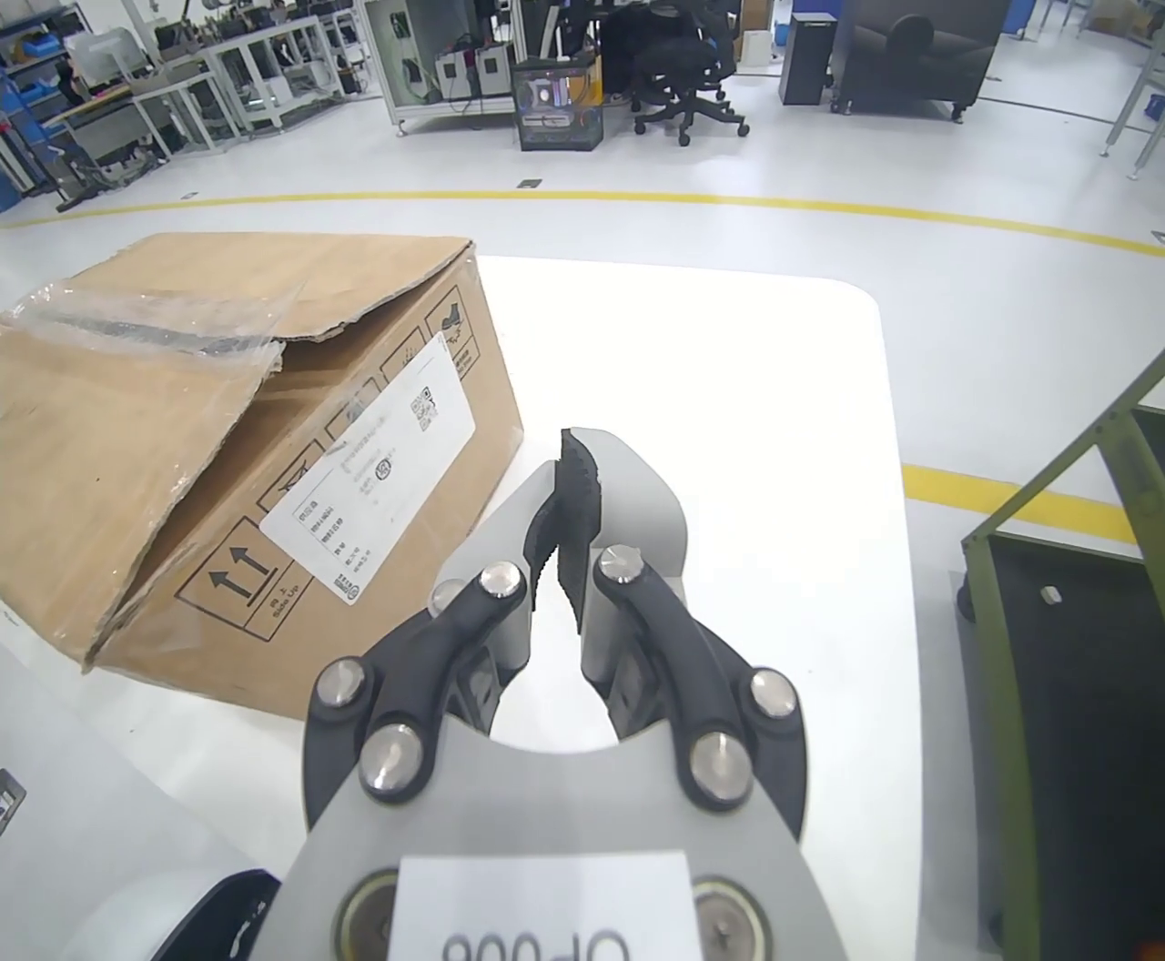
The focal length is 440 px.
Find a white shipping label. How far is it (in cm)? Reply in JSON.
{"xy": [341, 519], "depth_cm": 19.9}
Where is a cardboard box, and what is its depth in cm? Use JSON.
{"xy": [151, 455], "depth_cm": 15.4}
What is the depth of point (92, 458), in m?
0.16
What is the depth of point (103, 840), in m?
0.71
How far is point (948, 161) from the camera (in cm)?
195.7
